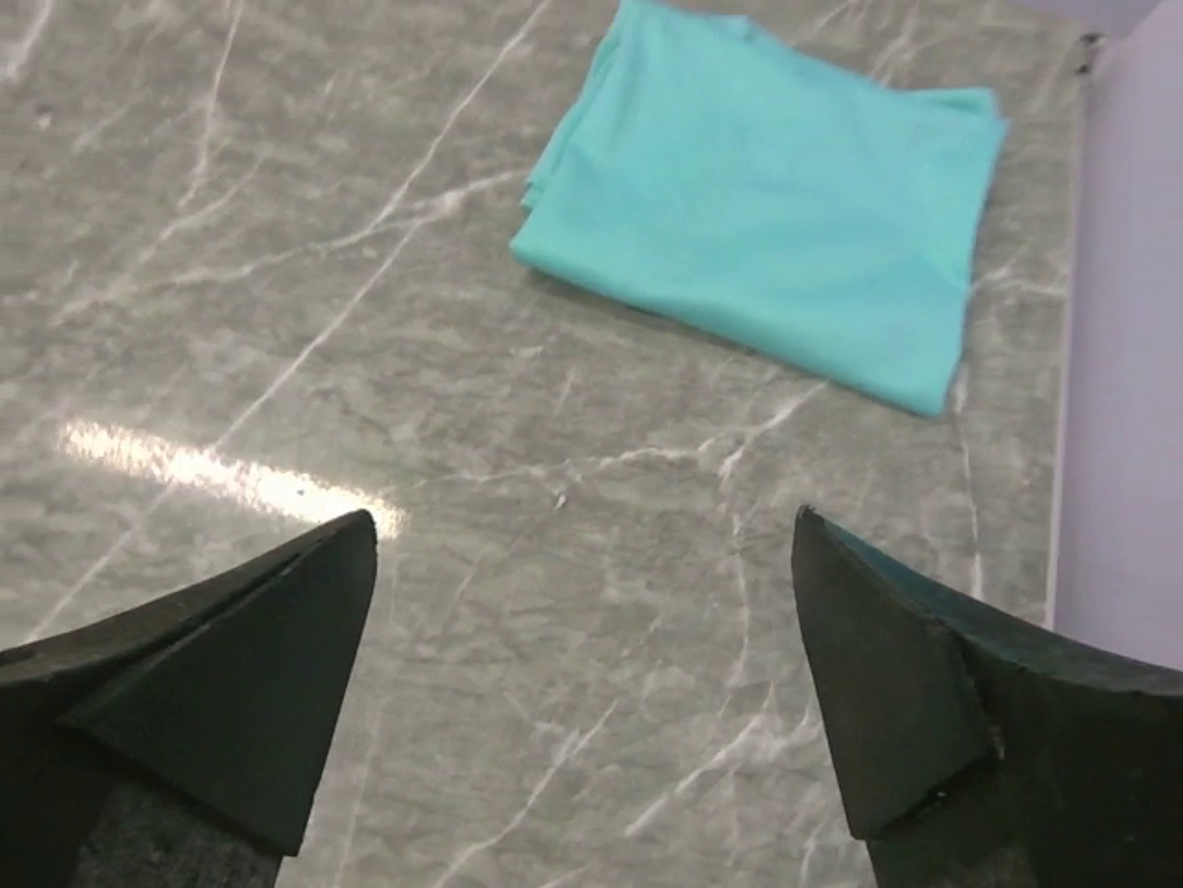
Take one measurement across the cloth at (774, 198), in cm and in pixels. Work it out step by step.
Real span ≈ 24.4 cm
Edge pixels: (553, 133), (970, 256)
Span in the image = √((970 − 553)² + (256 − 133)²) = 435 px
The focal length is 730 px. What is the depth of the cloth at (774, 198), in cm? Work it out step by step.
Depth = focal length × real span / span in the image = 730 × 24.4 / 435 = 40.9 cm
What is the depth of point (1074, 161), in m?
0.466
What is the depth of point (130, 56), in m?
0.422
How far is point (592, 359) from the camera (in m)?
0.393
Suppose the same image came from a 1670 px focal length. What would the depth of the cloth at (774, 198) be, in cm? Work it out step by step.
Depth = focal length × real span / span in the image = 1670 × 24.4 / 435 = 93.7 cm
